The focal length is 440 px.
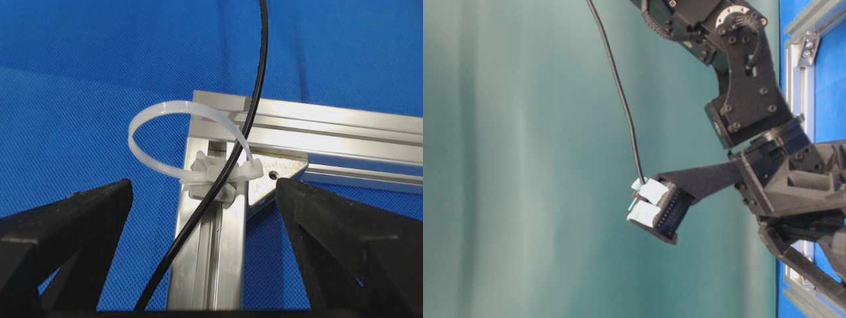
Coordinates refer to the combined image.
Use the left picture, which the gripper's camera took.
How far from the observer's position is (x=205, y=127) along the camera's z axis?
0.204 meters

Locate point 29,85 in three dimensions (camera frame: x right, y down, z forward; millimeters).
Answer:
(-101, -41, 242)

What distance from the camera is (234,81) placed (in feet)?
0.846

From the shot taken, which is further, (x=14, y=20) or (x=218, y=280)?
(x=14, y=20)

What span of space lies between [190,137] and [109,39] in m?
0.105

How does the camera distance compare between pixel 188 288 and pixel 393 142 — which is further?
pixel 393 142

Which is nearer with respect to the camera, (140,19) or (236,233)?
(236,233)

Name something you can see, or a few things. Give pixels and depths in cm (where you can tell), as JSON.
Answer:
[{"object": "wire", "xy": [225, 172]}, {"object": "frame bar", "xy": [211, 267], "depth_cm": 17.5}]

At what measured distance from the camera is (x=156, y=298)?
190 millimetres

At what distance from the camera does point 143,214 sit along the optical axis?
0.209m

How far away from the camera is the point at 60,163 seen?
0.219 m

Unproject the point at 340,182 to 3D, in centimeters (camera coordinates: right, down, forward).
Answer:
(6.5, 1.2, 22.1)

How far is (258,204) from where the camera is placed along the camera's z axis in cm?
19.6

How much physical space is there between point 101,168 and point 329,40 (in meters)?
0.167

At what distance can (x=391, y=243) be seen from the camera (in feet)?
0.294

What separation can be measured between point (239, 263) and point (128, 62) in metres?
0.144

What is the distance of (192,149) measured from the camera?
19.8 centimetres
